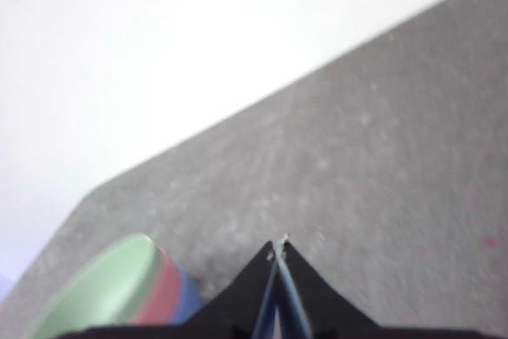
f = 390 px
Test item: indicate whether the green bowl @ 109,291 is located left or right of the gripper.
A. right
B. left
B
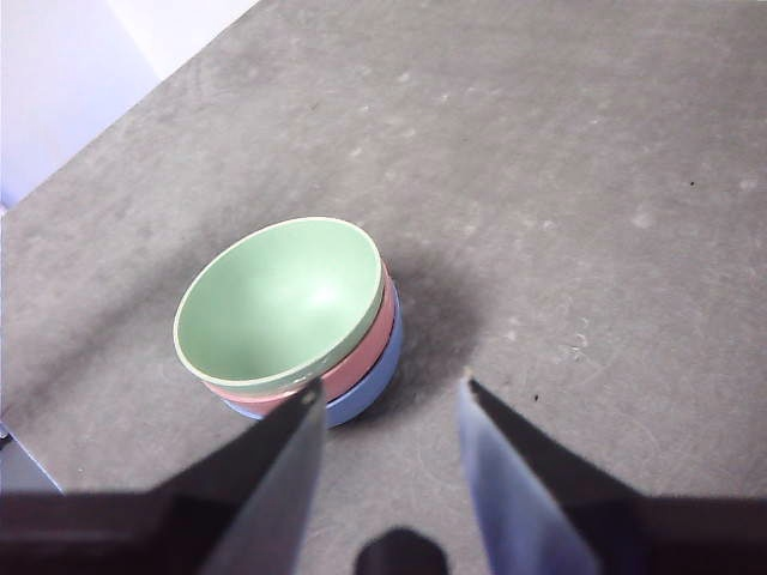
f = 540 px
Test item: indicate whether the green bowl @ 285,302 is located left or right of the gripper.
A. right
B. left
B
